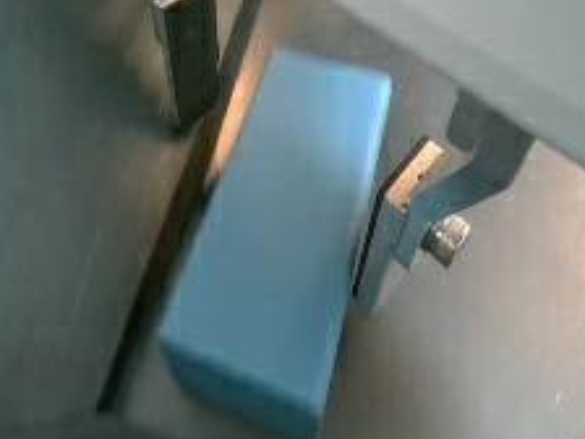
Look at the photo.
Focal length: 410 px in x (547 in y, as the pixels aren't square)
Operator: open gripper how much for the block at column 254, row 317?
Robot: I'd estimate 4.7 centimeters.
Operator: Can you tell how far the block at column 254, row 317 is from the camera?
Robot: About 11.7 centimeters.
